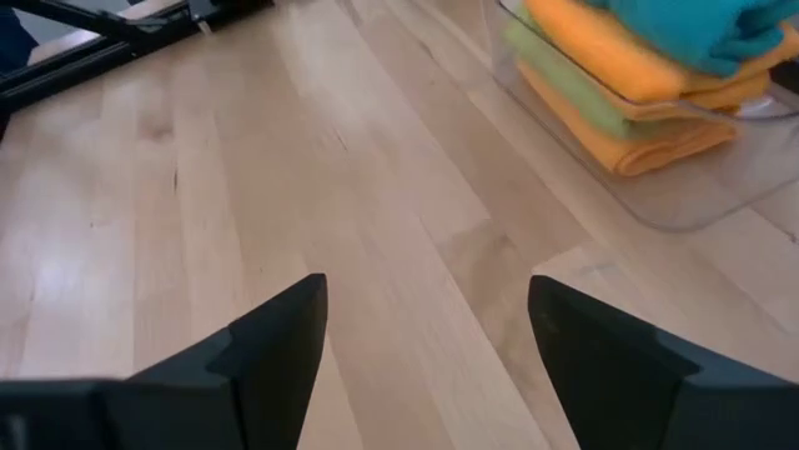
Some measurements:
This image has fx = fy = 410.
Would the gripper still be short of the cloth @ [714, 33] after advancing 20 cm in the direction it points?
no
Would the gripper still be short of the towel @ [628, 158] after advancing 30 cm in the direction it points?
no
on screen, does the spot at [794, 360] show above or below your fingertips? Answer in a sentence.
The spot at [794, 360] appears below the fingertips in the picture.
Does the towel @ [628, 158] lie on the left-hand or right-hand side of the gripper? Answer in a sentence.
In the photo, the towel @ [628, 158] is found to the right of the gripper.
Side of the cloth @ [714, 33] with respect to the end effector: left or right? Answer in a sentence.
For alignment with the cloth @ [714, 33], the direction of travel is right.
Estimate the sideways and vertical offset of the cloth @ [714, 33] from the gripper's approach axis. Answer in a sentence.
In the gripper frame, pointing the fingers straight at the cloth @ [714, 33] calls for a shift of 14.8 cm right and 7.6 cm up.
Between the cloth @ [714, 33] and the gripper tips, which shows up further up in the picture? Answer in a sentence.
The cloth @ [714, 33] is further up in the picture.
